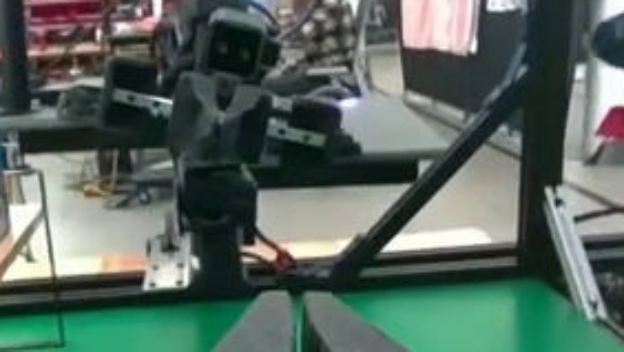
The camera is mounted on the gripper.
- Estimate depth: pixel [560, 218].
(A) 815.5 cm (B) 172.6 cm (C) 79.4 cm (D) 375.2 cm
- C
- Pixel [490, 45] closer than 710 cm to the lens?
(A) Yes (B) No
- A
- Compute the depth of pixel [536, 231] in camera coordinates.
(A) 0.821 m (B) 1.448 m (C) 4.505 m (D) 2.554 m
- A
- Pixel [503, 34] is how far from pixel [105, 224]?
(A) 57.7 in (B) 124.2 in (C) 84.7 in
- B
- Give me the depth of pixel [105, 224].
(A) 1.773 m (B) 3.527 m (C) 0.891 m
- B
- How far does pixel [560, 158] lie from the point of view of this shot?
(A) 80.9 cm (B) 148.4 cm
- A
